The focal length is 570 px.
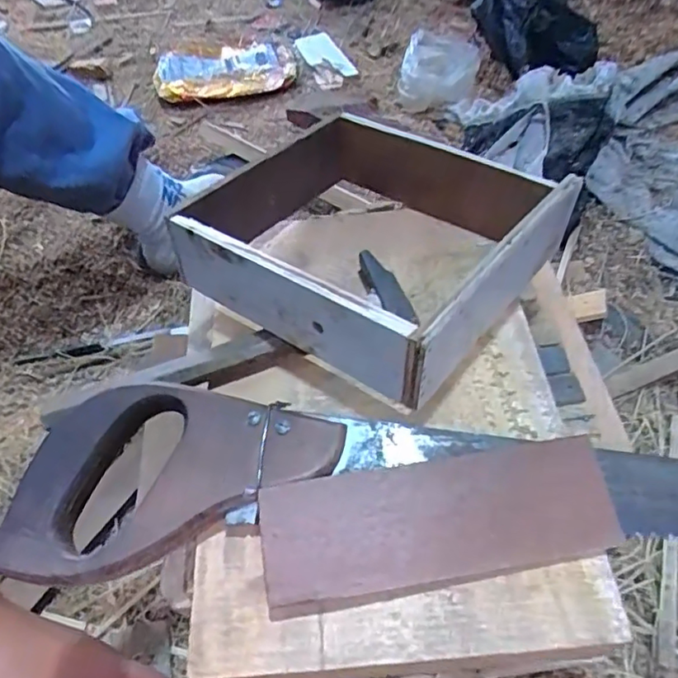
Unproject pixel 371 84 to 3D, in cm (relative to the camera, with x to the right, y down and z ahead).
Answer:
(6.6, -51.2, 114.8)

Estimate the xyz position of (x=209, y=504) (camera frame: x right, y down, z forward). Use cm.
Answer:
(-6.1, 7.7, 26.7)

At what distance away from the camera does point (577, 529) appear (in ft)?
0.83

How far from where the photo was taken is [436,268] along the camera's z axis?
381 millimetres

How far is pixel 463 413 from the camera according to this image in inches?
12.20

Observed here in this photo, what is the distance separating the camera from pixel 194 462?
27.8 centimetres

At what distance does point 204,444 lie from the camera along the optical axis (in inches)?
11.12

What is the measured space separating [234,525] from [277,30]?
139.6 centimetres

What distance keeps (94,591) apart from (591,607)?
433 mm

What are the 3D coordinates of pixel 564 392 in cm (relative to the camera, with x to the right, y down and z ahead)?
(14.6, 3.4, 37.0)

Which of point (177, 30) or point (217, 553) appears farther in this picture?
point (177, 30)

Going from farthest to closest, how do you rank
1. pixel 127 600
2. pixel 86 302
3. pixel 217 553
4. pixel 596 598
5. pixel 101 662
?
pixel 86 302
pixel 127 600
pixel 101 662
pixel 217 553
pixel 596 598

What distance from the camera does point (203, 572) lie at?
27.1 cm

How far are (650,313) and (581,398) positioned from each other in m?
0.43

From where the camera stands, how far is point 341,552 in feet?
0.83

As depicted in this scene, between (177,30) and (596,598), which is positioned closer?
(596,598)

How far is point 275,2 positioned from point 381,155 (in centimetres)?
131.9

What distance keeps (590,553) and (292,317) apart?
0.18 metres

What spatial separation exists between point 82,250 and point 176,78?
508 millimetres

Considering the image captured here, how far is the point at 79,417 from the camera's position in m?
0.30

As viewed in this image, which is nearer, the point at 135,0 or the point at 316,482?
the point at 316,482

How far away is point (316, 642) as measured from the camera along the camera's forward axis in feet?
0.81

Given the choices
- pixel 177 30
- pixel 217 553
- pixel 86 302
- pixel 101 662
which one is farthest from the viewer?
pixel 177 30
